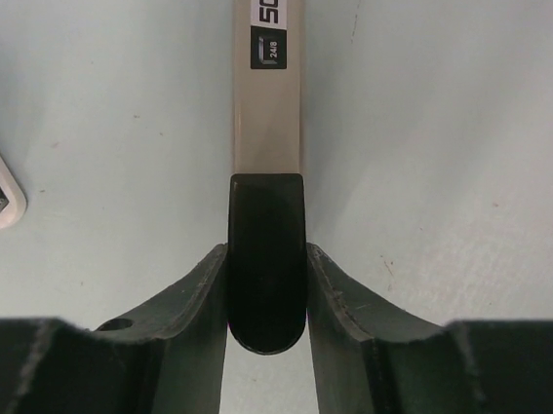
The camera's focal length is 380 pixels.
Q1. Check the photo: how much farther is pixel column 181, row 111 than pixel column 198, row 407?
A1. Around 10.6 cm

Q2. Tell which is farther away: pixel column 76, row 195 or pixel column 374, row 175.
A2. Pixel column 76, row 195

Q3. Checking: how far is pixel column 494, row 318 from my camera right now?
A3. Around 17.5 cm

